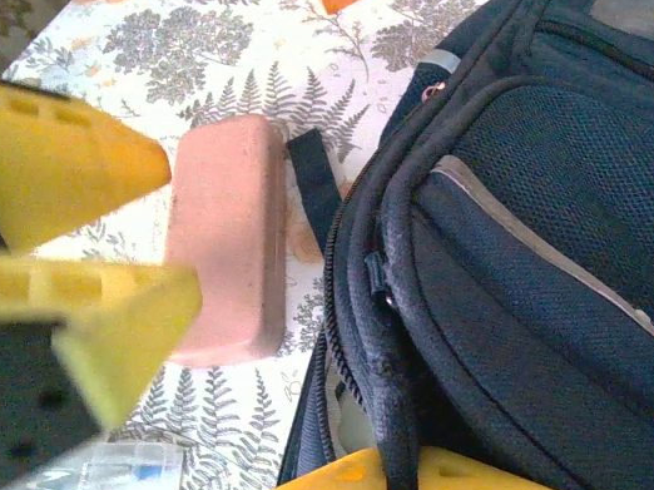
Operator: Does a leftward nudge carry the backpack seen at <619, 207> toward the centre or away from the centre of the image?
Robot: Toward the centre.
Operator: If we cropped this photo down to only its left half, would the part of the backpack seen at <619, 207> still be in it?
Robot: No.
